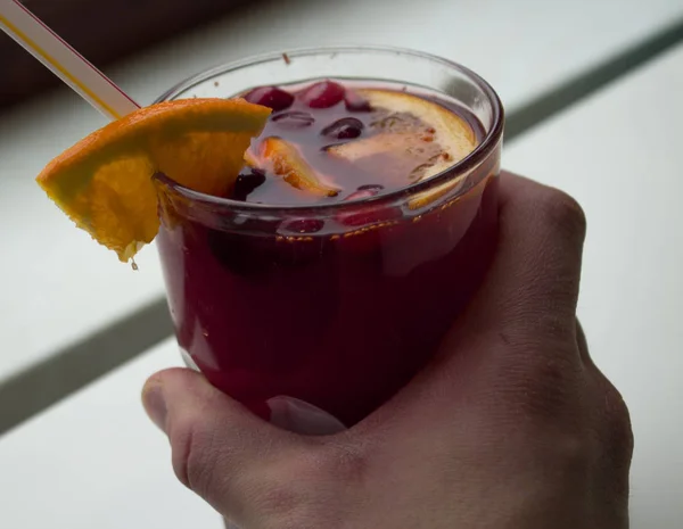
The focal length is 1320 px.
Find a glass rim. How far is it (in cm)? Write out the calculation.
Pixel: (379, 199)
Edges: (157, 175), (502, 121)
Span in pixels = √((502 − 157)² + (175 − 121)²) = 349 px
Actual span ≈ 8.0 cm
Distance = focal length × actual span ÷ span in pixels = 1320 × 8.0 ÷ 349 = 30.3 cm
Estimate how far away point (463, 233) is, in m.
0.313
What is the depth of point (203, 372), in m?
0.337
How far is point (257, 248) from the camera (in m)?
0.298
